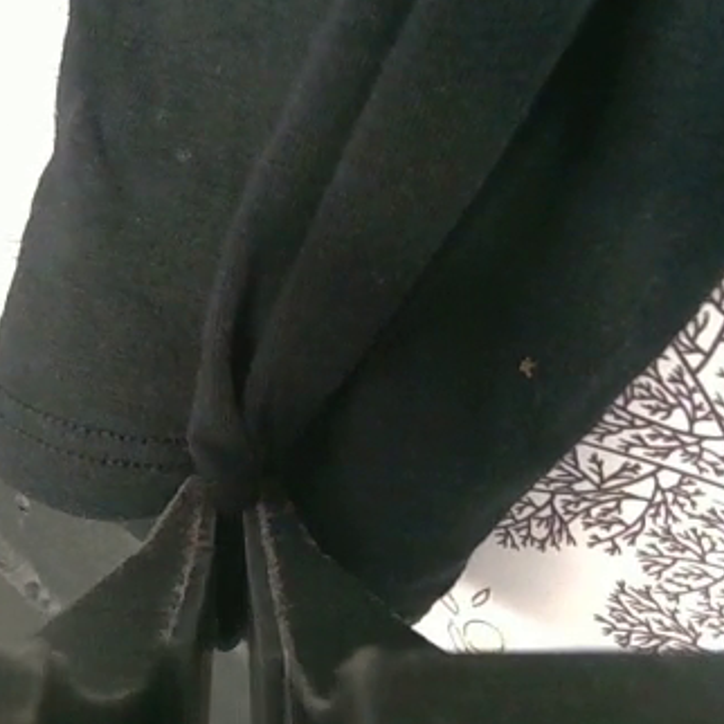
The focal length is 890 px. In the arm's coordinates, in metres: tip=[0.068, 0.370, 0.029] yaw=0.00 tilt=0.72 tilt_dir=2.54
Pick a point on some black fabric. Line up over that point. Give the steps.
Black fabric: pixel (428, 118)
Where the gripper would land: (282, 460)
Error right in the image ≈ 0.028 m
Error up in the image ≈ 0.066 m
Image right, in the arm's axes = (cos(yaw), sin(yaw)) = (cos(0.00), sin(0.00)) = (1.000, 0.000)
Image up, in the arm's axes = (-sin(yaw), cos(yaw)) = (0.000, 1.000)
Move = error right × image right + error up × image up = 0.028 × (1.000, 0.000) + 0.066 × (0.000, 1.000) = (0.028, 0.066) m
Goal = tip + move = (0.068, 0.370) + (0.028, 0.066) = (0.096, 0.436) m
Length of the move = √(0.028² + 0.066²) = 0.072 m
Lined up before moving (within 0.02 m)? 0.072 ≥ 0.02, so no
